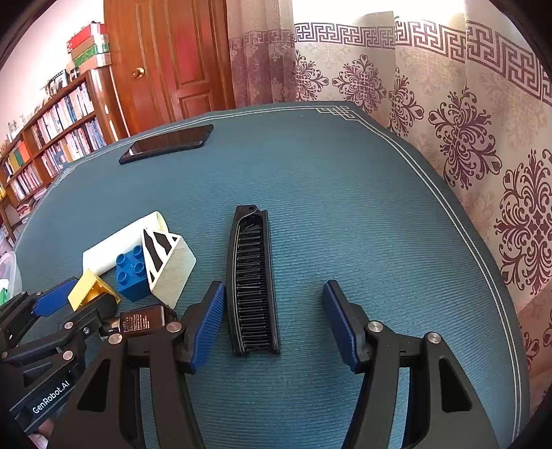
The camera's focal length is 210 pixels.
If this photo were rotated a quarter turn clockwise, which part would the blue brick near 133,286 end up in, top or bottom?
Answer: top
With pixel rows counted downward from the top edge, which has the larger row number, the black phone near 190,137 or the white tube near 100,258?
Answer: the white tube
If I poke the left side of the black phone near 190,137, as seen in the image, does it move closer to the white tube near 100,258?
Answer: no
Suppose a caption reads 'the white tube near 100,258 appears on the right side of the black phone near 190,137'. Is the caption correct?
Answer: no
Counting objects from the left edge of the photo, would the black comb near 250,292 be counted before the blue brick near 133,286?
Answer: no
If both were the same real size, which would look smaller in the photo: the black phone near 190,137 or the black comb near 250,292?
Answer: the black phone
